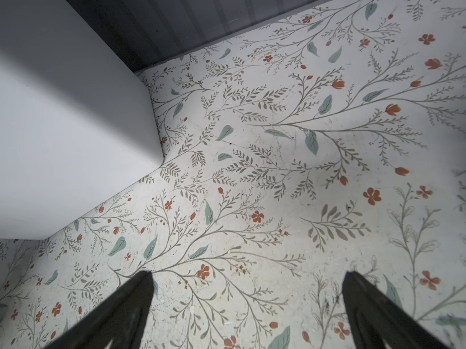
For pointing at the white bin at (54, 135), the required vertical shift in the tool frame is up.
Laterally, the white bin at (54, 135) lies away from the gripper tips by 8 in to the left.
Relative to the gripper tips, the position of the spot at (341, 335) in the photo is lower.
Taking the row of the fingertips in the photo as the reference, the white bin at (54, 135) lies above it.
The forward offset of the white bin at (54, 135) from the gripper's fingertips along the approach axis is 5 in.
